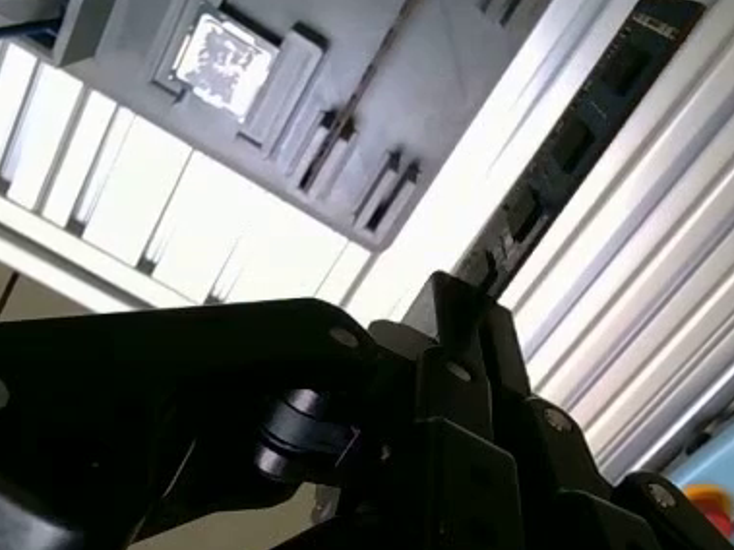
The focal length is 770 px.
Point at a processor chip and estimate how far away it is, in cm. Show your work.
Position in the image: (223, 61)
Opposite edges: (185, 41), (261, 86)
Size in pixels = √((261 - 185)² + (86 - 41)²) = 88 px
Physical size ≈ 3.7 cm
Distance = focal length × physical size / size in pixels = 770 × 3.7 / 88 = 32.4 cm
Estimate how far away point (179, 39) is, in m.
0.331
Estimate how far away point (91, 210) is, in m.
0.387
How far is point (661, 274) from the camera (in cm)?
39.4
